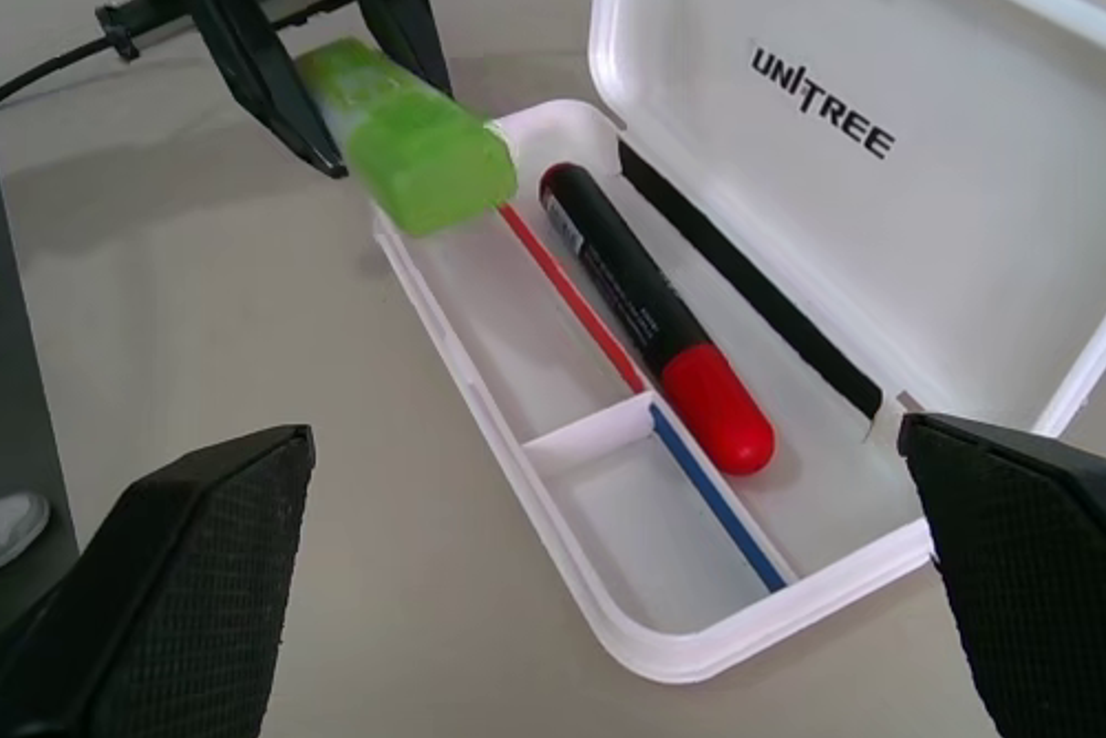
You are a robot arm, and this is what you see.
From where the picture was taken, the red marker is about 24 centimeters away.
